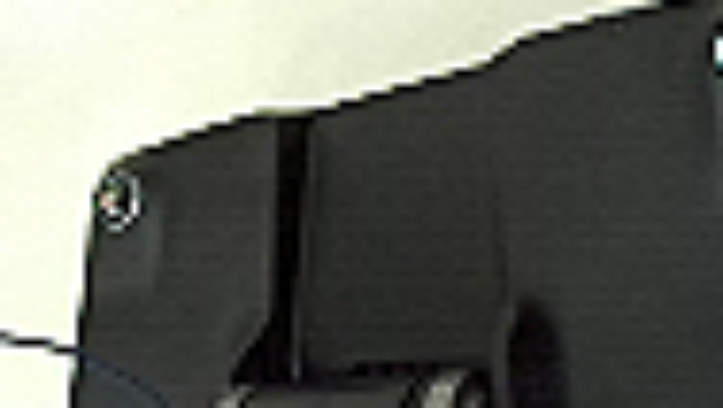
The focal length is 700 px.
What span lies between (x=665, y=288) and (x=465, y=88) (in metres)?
0.23

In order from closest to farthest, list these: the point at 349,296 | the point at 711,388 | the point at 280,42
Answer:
the point at 711,388 → the point at 349,296 → the point at 280,42

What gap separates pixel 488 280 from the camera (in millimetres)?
484

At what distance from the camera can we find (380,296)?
0.54 metres

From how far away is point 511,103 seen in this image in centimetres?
48.2

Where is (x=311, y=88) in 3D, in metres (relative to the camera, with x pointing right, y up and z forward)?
(-0.064, 0.151, 0.919)

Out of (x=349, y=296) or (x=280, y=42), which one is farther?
(x=280, y=42)

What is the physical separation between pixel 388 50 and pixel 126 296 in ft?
1.45

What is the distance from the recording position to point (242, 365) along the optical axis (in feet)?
1.78

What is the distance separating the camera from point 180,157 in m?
0.65

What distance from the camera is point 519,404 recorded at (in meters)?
0.42

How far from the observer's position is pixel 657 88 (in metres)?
0.44

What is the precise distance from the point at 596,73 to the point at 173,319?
394 millimetres

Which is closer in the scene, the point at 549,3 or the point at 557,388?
the point at 557,388

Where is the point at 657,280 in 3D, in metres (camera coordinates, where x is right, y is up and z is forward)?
(0.179, -0.047, 0.411)

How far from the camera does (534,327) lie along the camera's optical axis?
1.415 ft

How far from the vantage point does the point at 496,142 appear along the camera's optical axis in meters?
0.48

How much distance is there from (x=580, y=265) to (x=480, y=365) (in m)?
0.10

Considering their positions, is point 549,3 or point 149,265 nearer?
point 149,265

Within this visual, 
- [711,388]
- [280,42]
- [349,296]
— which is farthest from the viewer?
[280,42]

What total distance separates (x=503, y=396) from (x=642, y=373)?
3.29 inches

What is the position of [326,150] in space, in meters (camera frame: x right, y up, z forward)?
(-0.030, 0.048, 0.621)

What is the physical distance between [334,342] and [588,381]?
0.681ft
